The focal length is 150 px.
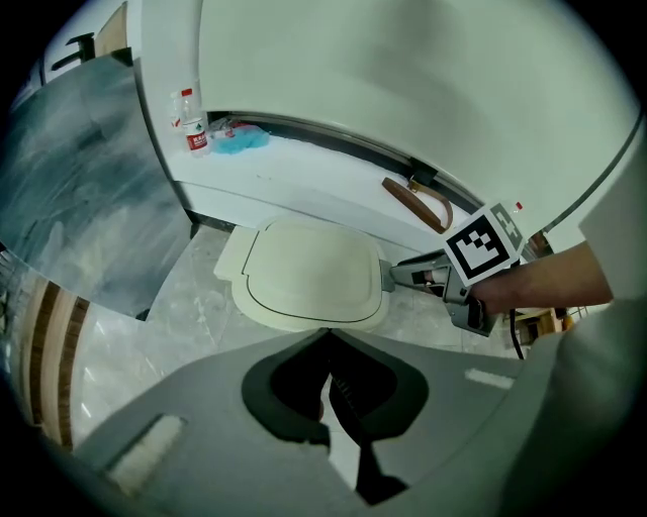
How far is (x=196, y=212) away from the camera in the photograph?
59.7 cm

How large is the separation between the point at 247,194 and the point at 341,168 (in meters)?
0.326

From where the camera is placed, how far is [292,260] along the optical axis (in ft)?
0.845

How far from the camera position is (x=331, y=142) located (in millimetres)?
516

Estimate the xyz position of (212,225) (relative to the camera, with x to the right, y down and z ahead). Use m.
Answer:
(-0.567, -0.155, 0.667)

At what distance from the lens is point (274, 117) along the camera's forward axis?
0.468m

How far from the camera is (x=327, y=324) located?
0.721 ft

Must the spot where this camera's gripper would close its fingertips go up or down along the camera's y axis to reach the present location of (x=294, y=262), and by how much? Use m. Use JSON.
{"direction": "up", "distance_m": 0.043}

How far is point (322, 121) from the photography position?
0.389 metres

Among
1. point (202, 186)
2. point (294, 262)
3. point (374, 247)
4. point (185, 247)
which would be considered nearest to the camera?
point (294, 262)

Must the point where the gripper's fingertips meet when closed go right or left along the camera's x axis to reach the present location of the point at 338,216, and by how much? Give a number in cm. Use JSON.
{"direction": "right", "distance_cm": 3.4}

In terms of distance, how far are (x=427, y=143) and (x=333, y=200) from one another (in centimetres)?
36.5

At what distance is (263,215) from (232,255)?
0.330 m

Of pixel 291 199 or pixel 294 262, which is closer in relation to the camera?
pixel 294 262

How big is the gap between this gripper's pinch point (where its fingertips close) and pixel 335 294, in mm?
134

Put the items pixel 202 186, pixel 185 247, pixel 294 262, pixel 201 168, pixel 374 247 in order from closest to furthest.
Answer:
pixel 294 262
pixel 374 247
pixel 201 168
pixel 202 186
pixel 185 247

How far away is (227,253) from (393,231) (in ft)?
1.458

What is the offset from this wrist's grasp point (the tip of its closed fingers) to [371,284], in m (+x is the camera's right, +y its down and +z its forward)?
(0.076, -0.003, 0.154)

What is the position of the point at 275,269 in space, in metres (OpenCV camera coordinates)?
(-0.081, 0.021, 0.244)

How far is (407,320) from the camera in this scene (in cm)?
63.6

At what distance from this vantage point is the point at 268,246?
10.26 inches

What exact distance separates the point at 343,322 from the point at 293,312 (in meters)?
0.078

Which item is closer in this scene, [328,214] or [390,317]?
[328,214]

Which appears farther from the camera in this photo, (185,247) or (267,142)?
(185,247)

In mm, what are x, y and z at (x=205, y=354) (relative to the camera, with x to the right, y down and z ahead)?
(-423, 354, 405)

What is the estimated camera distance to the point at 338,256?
0.277m

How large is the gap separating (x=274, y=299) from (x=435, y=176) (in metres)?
0.724
